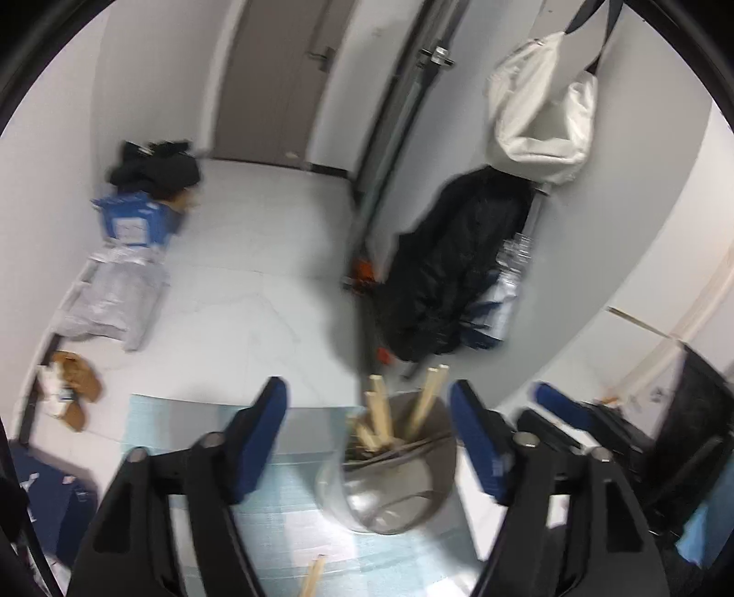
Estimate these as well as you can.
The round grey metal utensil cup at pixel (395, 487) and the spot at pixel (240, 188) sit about 192.8 centimetres from each other.
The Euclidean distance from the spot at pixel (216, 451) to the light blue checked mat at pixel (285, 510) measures 26.9 centimetres.
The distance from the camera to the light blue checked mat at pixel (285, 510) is 26.0 centimetres.
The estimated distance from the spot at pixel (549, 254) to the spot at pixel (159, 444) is 65.4 centimetres.
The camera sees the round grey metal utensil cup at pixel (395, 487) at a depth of 23.9 centimetres.
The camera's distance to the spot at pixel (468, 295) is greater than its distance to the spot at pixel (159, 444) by 25.4 centimetres.
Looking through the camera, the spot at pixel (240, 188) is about 163.1 centimetres away.
